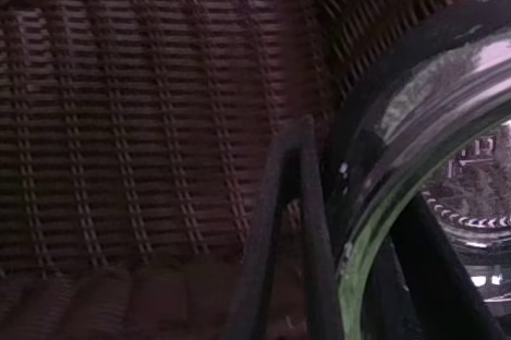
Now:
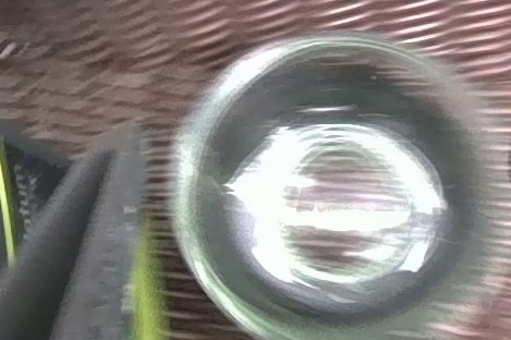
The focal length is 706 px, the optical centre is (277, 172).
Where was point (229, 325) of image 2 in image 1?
hidden
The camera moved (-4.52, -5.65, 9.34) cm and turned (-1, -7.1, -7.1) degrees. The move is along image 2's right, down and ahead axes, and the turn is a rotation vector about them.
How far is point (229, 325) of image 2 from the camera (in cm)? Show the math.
Match in image 1: hidden, so can't triangulate
Depth by eye ≈ 22.8 cm
